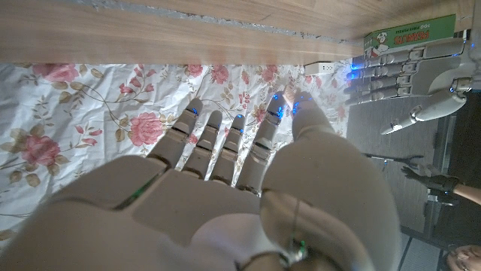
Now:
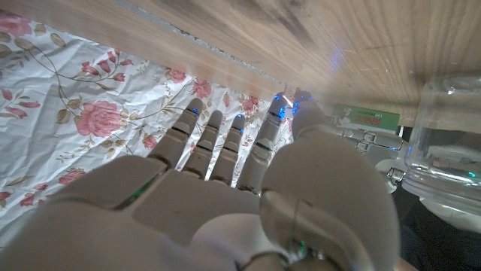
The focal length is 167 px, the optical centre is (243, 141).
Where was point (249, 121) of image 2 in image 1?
[273, 91]
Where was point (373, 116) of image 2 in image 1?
[418, 29]
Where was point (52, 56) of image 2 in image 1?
[97, 87]
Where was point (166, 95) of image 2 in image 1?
[191, 91]
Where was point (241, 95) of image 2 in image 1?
[258, 68]
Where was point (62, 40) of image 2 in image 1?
[100, 72]
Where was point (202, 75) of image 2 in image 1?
[216, 60]
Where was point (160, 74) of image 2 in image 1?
[180, 73]
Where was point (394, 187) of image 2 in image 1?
[462, 101]
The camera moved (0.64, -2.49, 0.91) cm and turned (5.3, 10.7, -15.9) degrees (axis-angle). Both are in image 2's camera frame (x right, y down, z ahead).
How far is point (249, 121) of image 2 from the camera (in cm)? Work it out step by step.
Match in image 1: (273, 91)
Lens distortion: small
Corrected for the turn = (273, 91) rotated by (-5.3, -10.7, 15.9) degrees = (251, 114)
Shift in y = 114 - 121 = -7 px, too small to triangulate
Depth ≈ 69.1 cm
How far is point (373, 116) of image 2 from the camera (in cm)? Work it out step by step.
Match in image 1: (418, 29)
Lens distortion: small, but non-square pixels can throw off triangulation
Depth ≈ 45.6 cm
